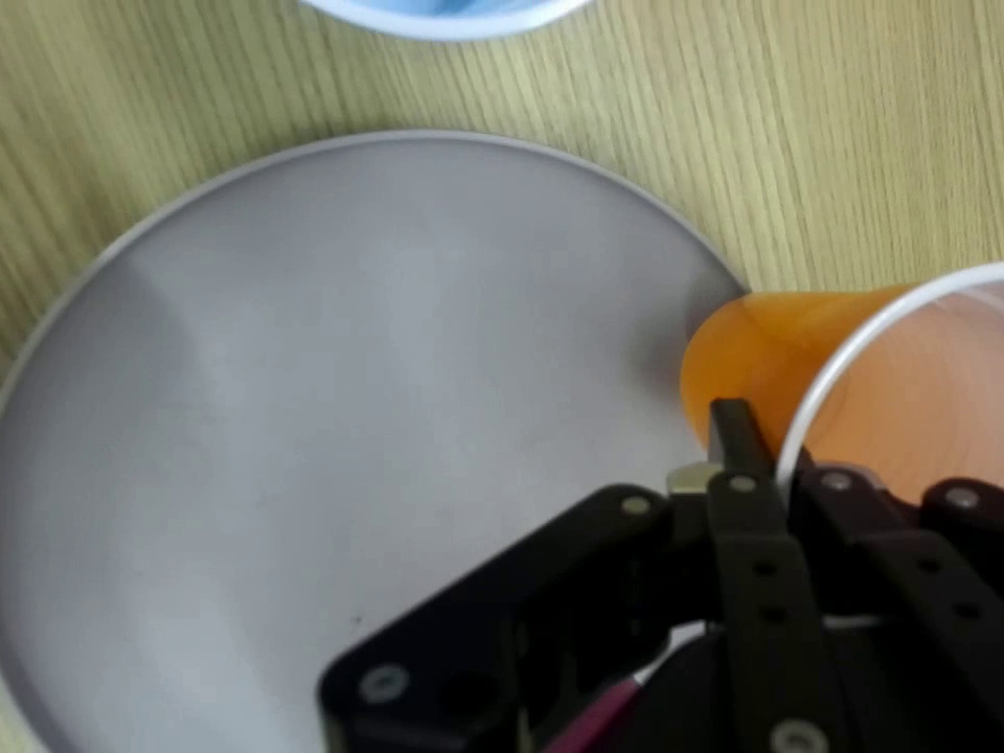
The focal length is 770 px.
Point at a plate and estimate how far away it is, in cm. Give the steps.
Pixel: (349, 408)
Edge pixels: (2, 664), (620, 183)
Size in pixels = sqrt((620 - 2)**2 + (664 - 183)**2) = 783 px
Actual size ~ 23.8 cm
Distance from the camera = focal length * actual size / size in pixels = 770 * 23.8 / 783 = 23.4 cm
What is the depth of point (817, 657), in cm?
8.1
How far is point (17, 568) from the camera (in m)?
0.223
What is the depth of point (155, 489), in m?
0.232
